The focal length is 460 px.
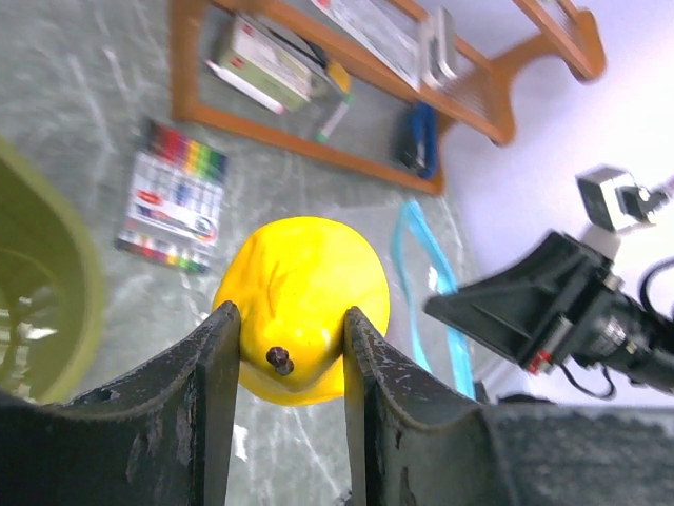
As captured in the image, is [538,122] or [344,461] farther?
[538,122]

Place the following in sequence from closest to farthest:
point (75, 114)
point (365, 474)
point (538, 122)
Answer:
point (365, 474) < point (75, 114) < point (538, 122)

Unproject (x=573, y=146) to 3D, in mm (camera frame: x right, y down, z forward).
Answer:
(402, -182, 793)

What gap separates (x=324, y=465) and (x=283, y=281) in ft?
1.47

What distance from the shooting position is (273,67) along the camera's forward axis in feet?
1.75

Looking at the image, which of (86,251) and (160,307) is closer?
(86,251)

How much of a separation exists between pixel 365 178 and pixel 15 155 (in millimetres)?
533

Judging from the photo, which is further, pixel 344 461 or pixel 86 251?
pixel 344 461

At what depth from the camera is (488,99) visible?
0.73 metres

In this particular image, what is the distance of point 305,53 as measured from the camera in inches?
23.69

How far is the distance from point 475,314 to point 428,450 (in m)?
0.33

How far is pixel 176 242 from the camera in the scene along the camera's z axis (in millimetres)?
440

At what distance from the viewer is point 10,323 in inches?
12.51

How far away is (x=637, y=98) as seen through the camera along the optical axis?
722 mm

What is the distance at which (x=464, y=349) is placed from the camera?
37.1 cm

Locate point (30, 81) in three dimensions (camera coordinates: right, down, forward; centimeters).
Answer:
(-27.2, -15.2, 38.6)

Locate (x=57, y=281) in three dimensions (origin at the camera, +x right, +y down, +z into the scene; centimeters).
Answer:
(-16.5, 1.7, 25.8)

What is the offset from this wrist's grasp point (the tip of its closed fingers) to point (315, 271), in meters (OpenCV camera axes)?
(0.007, -0.012, 0.002)

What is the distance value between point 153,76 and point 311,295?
17.10 inches

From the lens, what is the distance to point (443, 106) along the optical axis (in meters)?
0.59

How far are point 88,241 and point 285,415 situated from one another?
0.33 metres

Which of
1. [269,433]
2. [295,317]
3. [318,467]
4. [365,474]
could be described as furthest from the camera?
[318,467]

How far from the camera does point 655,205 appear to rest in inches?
12.87

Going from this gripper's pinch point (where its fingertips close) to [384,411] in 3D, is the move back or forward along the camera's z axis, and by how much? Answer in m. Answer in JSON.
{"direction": "back", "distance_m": 0.081}

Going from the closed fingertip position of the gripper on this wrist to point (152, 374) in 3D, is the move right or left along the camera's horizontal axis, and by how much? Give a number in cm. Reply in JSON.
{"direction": "left", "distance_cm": 2.1}

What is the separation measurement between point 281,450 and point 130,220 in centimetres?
28.7

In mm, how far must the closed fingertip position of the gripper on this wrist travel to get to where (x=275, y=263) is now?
18
